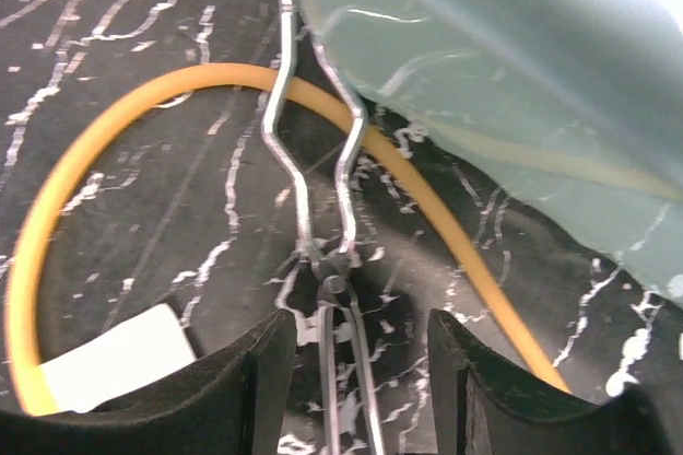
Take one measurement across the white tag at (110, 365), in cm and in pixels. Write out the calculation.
Physical span ≈ 5.0 cm
Edge pixels: (54, 394), (182, 330)
Span in the image = √((182 − 54)² + (394 − 330)²) = 143 px
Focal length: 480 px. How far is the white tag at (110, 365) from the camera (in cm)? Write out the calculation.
Distance = focal length × physical span / span in the image = 480 × 5.0 / 143 = 16.8 cm
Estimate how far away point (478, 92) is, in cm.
16.2
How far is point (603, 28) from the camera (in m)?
0.165
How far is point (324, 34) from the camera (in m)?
0.159
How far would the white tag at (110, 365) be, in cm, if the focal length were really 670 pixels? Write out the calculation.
Distance = focal length × physical span / span in the image = 670 × 5.0 / 143 = 23.4 cm
